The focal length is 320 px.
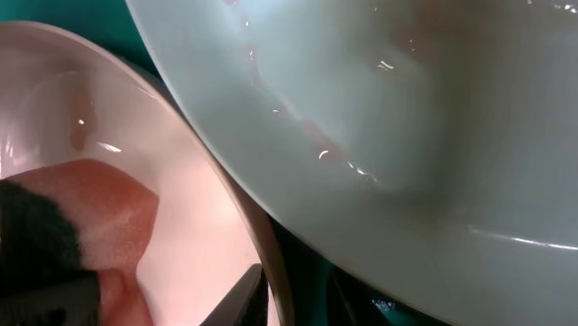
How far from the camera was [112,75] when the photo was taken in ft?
0.393

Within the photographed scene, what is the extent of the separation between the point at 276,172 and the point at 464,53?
0.055 m

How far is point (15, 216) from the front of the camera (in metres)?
0.102

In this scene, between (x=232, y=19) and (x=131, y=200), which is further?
(x=131, y=200)

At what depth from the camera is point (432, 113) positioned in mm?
78

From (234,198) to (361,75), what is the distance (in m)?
0.052

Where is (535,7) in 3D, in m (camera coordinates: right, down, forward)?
(0.051, -0.032, 0.065)

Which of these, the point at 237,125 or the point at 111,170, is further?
the point at 111,170

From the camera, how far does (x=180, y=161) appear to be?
116 millimetres

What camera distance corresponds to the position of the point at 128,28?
0.367 ft

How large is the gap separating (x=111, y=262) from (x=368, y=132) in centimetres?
10.9

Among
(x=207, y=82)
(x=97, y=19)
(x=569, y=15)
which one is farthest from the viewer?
(x=97, y=19)

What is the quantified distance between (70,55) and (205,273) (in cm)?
9.9

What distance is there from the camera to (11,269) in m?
0.097

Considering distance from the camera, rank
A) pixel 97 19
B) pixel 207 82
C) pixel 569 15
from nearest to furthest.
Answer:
pixel 569 15, pixel 207 82, pixel 97 19

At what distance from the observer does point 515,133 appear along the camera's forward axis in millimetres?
71

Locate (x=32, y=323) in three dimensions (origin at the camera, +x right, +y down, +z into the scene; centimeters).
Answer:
(-8.1, 5.1, 10.1)

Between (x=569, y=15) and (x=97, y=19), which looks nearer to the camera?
(x=569, y=15)

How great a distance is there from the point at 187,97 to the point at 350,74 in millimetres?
44

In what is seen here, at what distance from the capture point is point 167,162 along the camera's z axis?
11.9 cm

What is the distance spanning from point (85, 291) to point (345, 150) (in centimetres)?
10.5

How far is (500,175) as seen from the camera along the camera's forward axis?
2.91 inches

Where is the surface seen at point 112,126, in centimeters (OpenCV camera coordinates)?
(-7.0, -1.5, 12.8)
